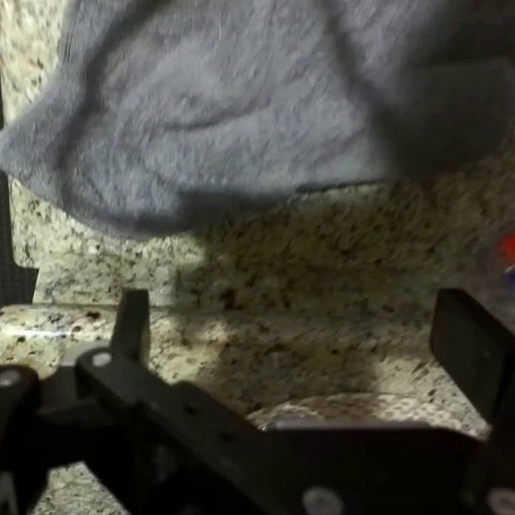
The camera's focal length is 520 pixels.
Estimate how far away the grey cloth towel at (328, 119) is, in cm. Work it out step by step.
Actual span: about 41.7 cm
Endpoints: (17, 119), (511, 119)
Span in pixels = 511 - 17 = 494 px
Depth = focal length * actual span / span in pixels = 520 * 41.7 / 494 = 43.9 cm
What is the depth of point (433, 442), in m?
0.093
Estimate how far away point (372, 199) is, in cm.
49.9
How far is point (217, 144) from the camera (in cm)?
44.2
